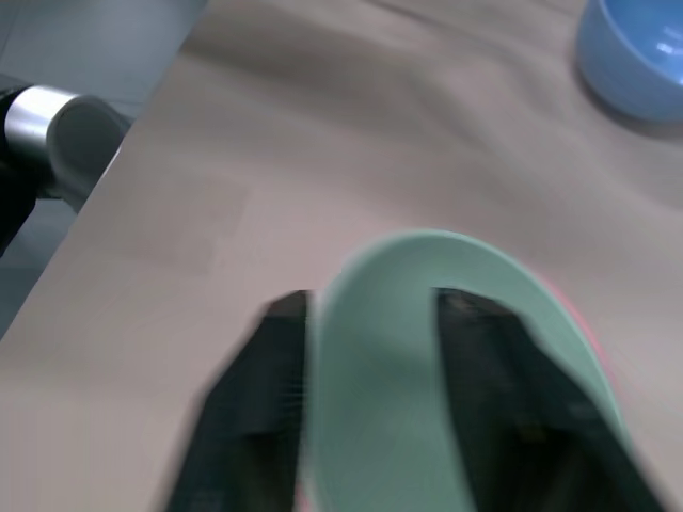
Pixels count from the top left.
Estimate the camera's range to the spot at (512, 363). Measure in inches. 2.6 inches
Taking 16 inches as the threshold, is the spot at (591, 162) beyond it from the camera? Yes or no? no
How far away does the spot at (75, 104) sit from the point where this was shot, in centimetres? 35.2 centimetres
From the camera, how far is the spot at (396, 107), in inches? 11.1 inches
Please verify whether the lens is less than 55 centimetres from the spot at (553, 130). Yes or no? yes
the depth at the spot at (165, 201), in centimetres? 21.8 centimetres
